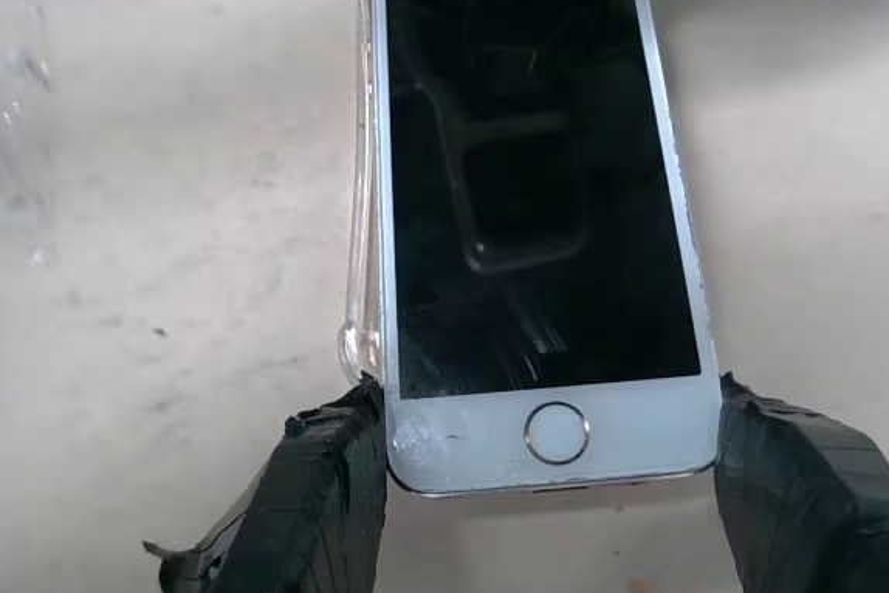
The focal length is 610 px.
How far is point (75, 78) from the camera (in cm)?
12.5
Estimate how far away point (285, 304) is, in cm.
11.7
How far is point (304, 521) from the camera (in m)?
0.064
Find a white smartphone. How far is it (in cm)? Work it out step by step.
Position in the image: (549, 353)
Opposite edges: (382, 245), (691, 232)
Span in the image = sqrt((691 - 382)^2 + (245 - 232)^2) = 309 px
Physical span: about 5.5 cm
Distance from the camera = focal length * physical span / span in the image = 610 * 5.5 / 309 = 10.9 cm
